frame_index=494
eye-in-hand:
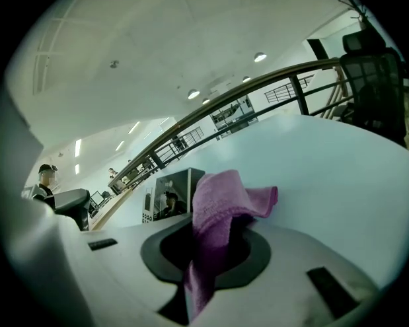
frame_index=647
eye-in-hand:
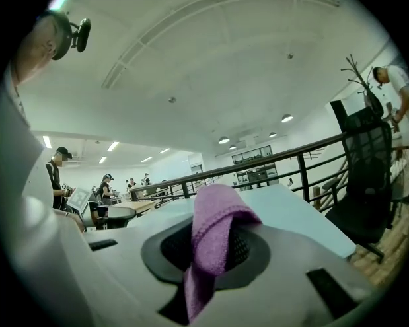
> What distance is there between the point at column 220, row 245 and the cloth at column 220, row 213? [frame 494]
0.032 m
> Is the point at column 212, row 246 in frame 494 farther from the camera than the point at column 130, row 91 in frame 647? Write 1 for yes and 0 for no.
0
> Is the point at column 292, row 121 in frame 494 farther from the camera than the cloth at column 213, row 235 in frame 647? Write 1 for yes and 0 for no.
1
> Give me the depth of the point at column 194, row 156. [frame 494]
0.643 m
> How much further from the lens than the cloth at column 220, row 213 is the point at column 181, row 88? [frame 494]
3.732 m
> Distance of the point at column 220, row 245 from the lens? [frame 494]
0.072 m
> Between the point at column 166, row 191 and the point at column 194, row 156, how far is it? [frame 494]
0.505 m
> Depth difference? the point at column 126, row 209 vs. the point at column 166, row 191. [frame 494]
0.317 m
